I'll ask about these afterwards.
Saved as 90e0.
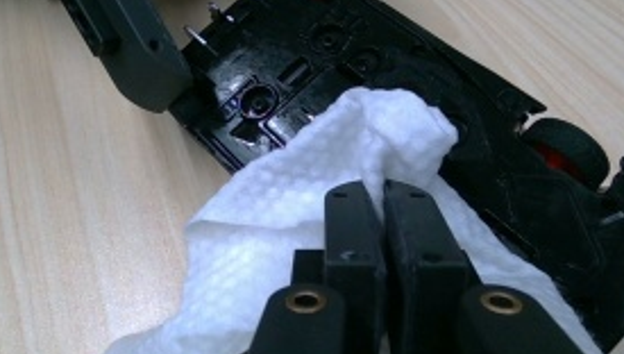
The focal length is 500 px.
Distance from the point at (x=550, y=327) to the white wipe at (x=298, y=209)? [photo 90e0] Approximately 48 millimetres
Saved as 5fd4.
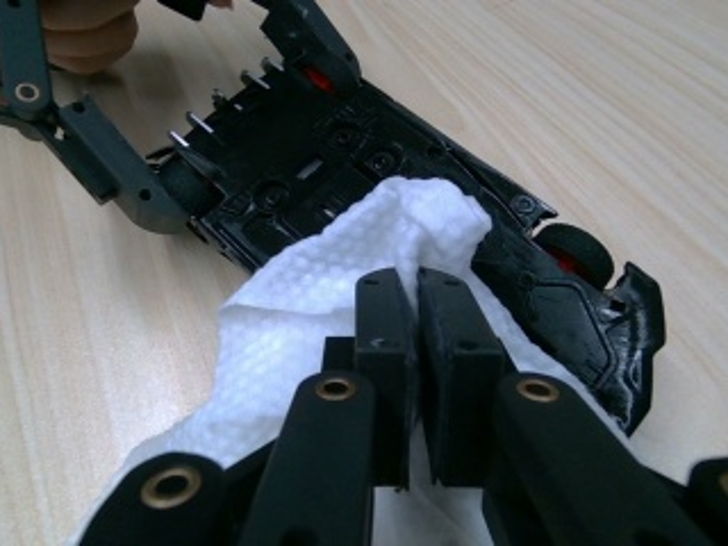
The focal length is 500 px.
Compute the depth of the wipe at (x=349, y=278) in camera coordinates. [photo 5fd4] Approximately 94 millimetres
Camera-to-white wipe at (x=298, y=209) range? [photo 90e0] Approximately 93 millimetres
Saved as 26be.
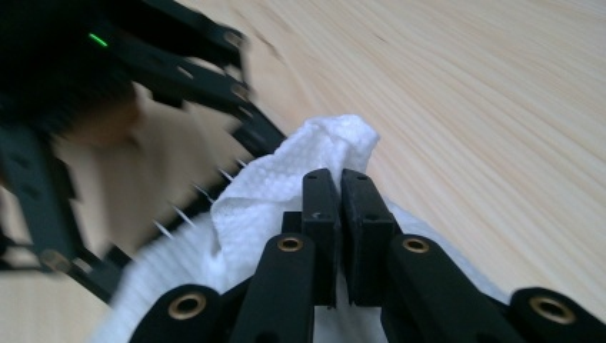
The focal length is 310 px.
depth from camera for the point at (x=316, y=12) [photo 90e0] Approximately 153 millimetres
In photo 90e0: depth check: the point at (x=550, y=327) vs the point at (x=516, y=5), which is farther The point at (x=516, y=5)
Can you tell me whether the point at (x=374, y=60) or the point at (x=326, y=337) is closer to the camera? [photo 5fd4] The point at (x=326, y=337)
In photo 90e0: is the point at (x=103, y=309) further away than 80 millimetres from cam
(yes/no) Yes
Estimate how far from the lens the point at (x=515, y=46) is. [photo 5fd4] Approximately 226 millimetres
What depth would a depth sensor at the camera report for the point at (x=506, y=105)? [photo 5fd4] Approximately 203 millimetres
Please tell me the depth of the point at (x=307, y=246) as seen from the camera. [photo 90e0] Approximately 90 millimetres
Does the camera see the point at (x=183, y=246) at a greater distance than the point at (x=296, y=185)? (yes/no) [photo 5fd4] Yes
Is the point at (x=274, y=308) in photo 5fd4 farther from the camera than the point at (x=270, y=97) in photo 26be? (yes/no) No
